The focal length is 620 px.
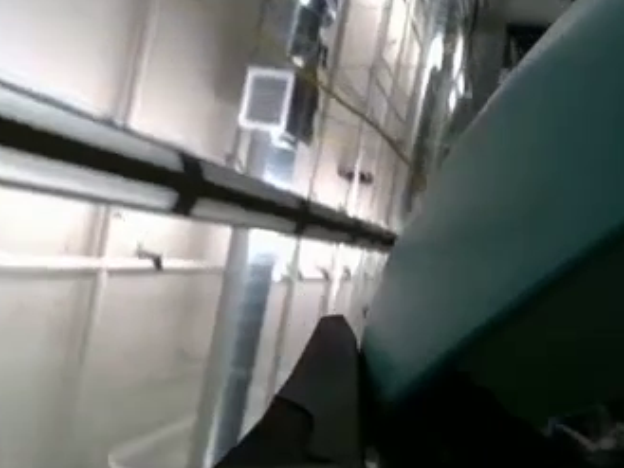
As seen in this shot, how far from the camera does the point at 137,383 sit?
128.42 inches

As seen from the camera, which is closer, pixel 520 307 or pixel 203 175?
pixel 520 307

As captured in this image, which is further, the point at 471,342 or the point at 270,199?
the point at 270,199

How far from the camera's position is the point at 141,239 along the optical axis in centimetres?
310.0

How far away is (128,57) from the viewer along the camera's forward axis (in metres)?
2.73

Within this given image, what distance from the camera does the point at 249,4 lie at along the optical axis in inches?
139.80

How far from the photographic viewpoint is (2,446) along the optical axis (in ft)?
8.10

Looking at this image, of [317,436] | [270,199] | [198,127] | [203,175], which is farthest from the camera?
[198,127]

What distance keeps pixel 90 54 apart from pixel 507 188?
272.1 centimetres

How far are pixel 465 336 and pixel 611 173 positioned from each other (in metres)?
0.02

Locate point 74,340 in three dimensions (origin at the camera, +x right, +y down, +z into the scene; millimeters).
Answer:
(-1078, 484, 2776)

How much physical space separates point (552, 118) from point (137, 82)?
2.92 m

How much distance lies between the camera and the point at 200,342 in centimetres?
378.6

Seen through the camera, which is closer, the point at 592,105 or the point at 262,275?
the point at 592,105

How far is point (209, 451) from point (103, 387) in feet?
3.05

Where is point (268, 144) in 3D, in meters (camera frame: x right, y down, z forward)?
(-0.252, -0.512, 3.562)

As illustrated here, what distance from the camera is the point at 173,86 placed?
3.05 metres

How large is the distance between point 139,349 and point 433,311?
3.34m

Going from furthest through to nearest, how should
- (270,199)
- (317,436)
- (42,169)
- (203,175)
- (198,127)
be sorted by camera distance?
(198,127) → (270,199) → (203,175) → (42,169) → (317,436)

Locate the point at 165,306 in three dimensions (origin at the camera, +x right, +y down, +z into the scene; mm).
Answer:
(-808, 401, 3391)

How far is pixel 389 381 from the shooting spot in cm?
8.1

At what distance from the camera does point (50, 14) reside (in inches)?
90.72

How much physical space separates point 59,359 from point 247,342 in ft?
4.04
